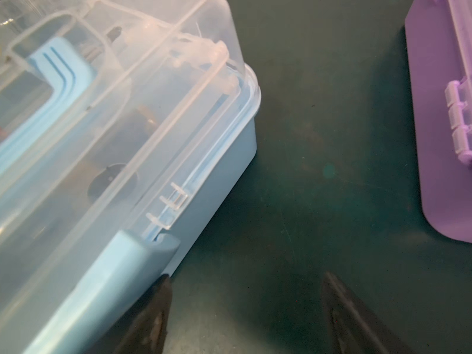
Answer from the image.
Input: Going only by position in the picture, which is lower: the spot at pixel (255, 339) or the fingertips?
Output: The spot at pixel (255, 339).
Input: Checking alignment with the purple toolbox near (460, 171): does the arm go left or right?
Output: Right.
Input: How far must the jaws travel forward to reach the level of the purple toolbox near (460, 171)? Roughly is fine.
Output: 0.05 m.
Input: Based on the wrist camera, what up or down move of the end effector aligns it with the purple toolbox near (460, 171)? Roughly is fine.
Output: 0.03 m up.
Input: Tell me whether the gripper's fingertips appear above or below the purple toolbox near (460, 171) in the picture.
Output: Below.
